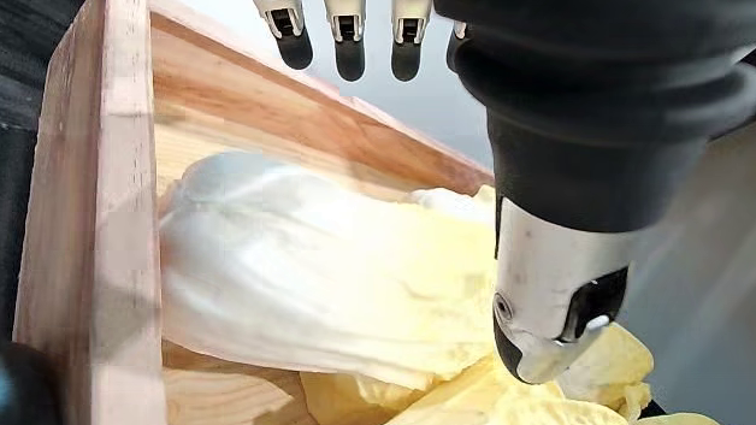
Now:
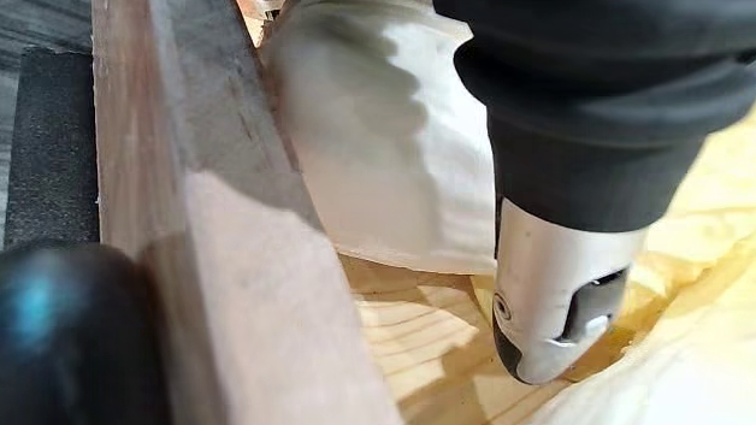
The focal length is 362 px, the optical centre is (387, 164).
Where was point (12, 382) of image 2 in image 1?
on the gripper
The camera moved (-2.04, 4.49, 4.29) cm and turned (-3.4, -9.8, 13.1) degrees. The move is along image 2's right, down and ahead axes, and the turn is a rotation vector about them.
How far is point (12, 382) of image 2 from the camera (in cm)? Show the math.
Same point in image 1: it moves with the camera, so can't triangulate
Depth: about 4.3 cm
